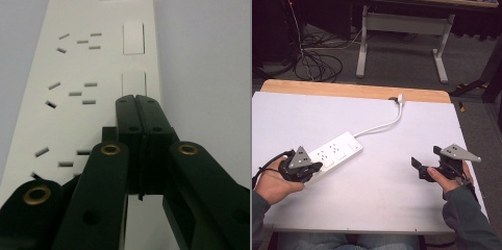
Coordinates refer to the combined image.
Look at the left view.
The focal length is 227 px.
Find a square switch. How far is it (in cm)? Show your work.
Pixel: (134, 84)
Opposite edges: (122, 83), (145, 83)
Apparent size = 145 − 122 = 23 px
True size ≈ 1.4 cm
Depth = focal length × true size ÷ apparent size = 227 × 1.4 ÷ 23 = 13.8 cm
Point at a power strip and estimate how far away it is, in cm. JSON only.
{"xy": [97, 94], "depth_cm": 14.0}
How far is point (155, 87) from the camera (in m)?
0.14
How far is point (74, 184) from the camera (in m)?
0.07
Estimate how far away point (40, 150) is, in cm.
12.7
